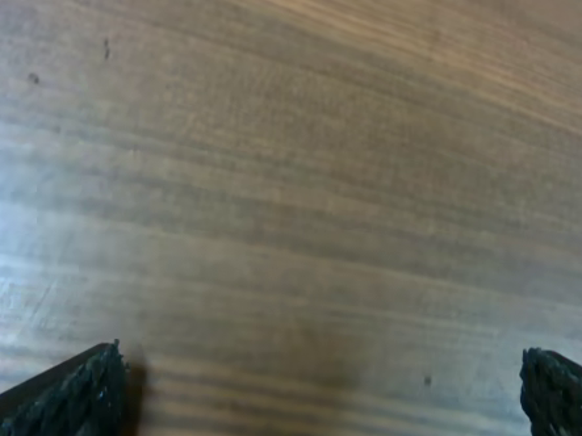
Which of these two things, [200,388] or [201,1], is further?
[201,1]

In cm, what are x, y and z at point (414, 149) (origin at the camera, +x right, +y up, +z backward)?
(4.5, 2.5, -15.2)

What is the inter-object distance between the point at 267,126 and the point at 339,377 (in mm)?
80

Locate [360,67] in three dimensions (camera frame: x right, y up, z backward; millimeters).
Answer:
(26, 56, -158)

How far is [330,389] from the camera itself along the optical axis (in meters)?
0.117

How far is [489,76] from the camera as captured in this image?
175 millimetres

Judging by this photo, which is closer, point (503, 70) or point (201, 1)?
point (201, 1)

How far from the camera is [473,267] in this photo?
141 mm

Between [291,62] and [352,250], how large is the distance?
7.0 centimetres

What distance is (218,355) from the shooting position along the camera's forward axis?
114 mm

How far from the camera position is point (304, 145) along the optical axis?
0.462 feet

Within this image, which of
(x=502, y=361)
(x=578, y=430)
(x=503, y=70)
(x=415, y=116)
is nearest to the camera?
(x=578, y=430)

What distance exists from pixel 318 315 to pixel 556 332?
0.088 m

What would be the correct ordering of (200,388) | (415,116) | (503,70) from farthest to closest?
1. (503,70)
2. (415,116)
3. (200,388)

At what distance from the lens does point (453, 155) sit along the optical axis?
0.509ft

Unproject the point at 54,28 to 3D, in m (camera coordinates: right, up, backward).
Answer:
(-0.070, 0.056, -0.133)

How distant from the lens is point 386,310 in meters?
0.129

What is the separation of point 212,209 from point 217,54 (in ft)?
0.180

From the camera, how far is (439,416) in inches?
4.79

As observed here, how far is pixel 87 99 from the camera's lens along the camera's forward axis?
128 millimetres

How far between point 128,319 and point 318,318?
50mm

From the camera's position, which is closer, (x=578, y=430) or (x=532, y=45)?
(x=578, y=430)
